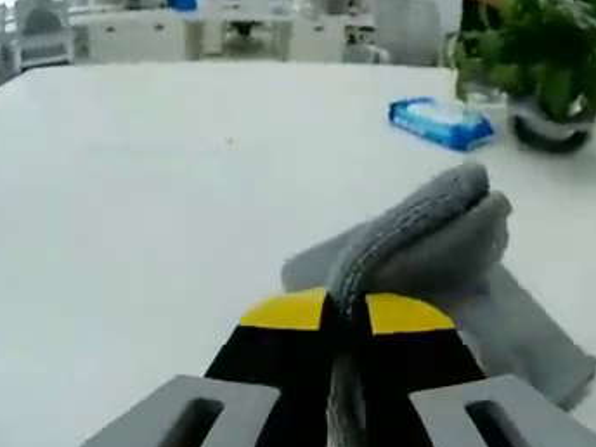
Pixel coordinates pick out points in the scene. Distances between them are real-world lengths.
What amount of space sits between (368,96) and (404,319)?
751mm

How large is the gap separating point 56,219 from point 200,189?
17.1 cm

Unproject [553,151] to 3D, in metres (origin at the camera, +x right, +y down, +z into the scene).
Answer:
(0.458, -0.107, 0.540)

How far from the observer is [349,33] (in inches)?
103.11

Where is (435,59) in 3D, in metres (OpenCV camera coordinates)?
(0.940, -1.093, 2.204)

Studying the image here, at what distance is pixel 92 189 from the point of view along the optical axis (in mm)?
387

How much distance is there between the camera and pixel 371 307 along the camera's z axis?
101 mm

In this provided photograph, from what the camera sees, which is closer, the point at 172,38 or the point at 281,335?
the point at 281,335

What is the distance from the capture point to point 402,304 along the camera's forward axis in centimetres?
10.0

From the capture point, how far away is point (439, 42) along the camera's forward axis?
2.158 m

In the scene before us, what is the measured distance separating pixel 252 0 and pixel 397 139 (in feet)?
9.915

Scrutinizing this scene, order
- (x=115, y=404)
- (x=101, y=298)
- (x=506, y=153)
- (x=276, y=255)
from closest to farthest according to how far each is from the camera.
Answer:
(x=115, y=404) → (x=101, y=298) → (x=276, y=255) → (x=506, y=153)

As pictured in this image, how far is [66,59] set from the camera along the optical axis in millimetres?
2044

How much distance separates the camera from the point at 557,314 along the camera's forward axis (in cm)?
25.3

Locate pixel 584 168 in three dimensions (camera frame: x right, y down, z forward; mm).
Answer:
(489, -66, 489)

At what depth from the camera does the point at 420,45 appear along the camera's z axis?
2.186 m

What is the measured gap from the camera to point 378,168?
18.61 inches

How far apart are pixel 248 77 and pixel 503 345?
32.29 inches

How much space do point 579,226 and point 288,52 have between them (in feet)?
8.733

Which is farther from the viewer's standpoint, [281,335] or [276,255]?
[276,255]

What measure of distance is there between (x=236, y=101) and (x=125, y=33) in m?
2.138

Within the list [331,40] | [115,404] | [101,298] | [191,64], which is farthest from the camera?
[331,40]

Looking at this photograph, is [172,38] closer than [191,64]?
No
